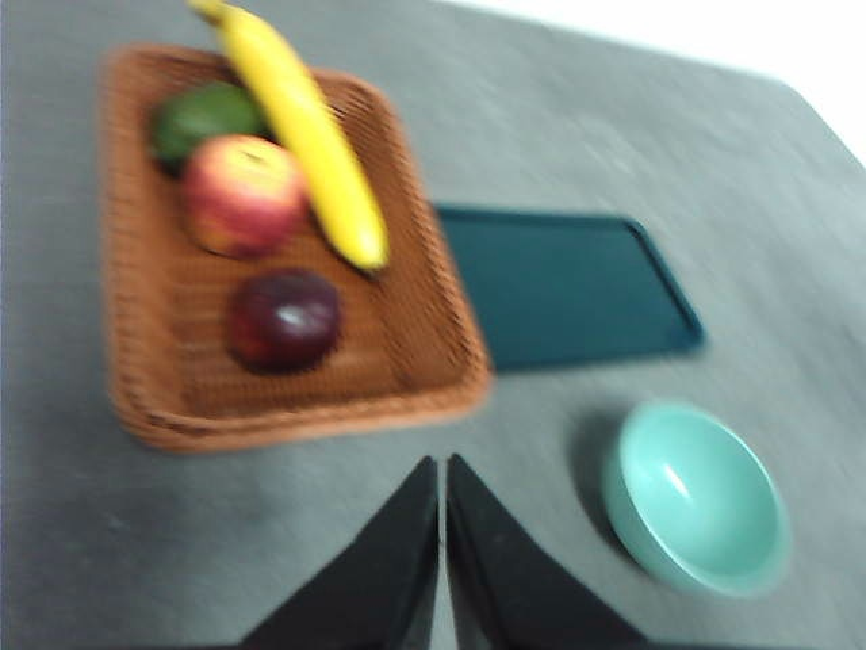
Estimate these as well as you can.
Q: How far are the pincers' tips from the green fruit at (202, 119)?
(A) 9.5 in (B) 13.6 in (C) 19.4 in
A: B
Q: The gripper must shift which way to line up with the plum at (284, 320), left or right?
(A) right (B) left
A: B
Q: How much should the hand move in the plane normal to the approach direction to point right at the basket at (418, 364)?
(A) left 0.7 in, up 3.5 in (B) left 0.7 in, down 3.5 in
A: B
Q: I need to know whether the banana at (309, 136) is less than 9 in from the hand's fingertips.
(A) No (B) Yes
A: A
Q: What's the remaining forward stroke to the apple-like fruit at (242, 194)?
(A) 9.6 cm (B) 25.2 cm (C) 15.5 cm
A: B
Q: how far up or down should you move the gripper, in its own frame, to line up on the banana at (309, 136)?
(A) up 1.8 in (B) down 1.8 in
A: A
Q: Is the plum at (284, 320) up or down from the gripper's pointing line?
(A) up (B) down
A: B
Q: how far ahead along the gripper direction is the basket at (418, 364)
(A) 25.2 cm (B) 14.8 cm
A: A
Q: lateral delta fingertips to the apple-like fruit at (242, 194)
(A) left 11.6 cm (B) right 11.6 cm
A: A
